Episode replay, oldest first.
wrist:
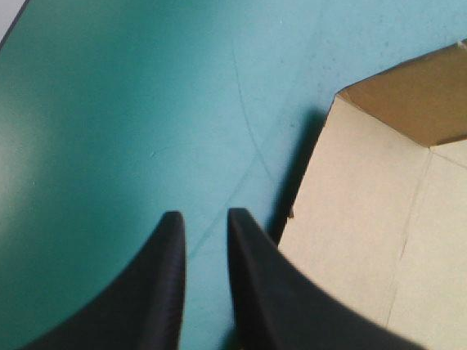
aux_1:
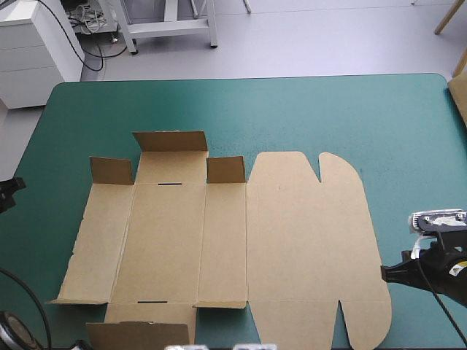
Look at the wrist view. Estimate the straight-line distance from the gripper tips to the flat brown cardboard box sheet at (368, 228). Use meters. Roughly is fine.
approximately 0.23 m
